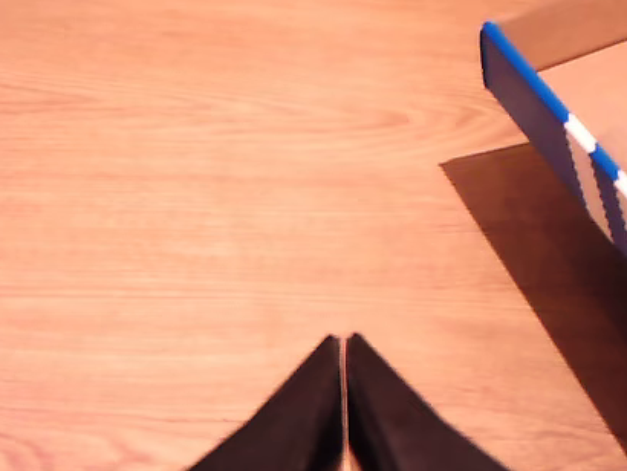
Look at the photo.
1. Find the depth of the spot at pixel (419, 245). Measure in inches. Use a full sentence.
In camera coordinates, the spot at pixel (419, 245) has a depth of 11.1 in.
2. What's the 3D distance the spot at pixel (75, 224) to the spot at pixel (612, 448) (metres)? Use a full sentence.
Measured in 3D, the distance from the spot at pixel (75, 224) to the spot at pixel (612, 448) is 0.211 m.
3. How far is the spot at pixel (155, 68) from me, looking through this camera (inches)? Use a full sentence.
From the viewpoint of this photo, the spot at pixel (155, 68) is 13.7 in away.
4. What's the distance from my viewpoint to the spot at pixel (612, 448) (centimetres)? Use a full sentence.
In camera coordinates, the spot at pixel (612, 448) has a depth of 22.7 cm.
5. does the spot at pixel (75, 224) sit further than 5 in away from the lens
yes
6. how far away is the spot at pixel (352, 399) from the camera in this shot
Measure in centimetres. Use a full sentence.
Along the camera's viewing axis, the spot at pixel (352, 399) is 11.2 cm out.
